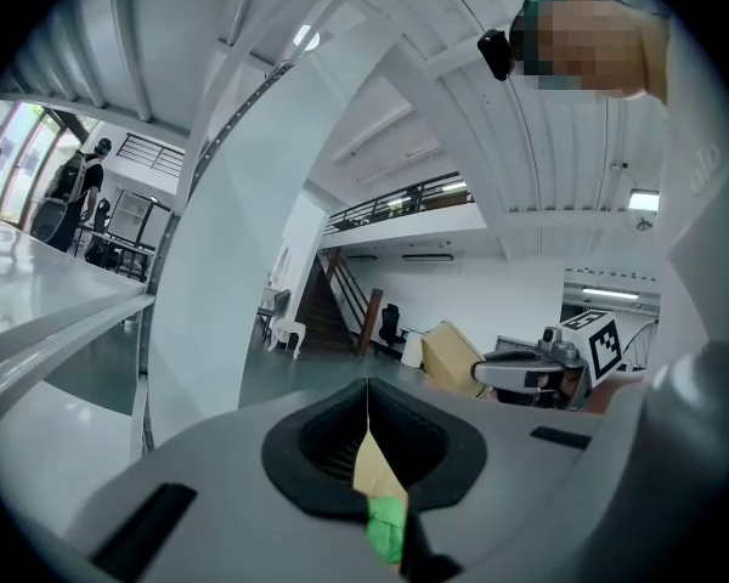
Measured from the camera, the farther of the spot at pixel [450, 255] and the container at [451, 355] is the spot at pixel [450, 255].
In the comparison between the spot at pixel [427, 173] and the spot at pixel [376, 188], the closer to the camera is the spot at pixel [427, 173].
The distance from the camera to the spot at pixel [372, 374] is 2.51 m.
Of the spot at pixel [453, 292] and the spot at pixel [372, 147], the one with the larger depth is the spot at pixel [372, 147].
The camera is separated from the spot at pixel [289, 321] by 2.33 m.
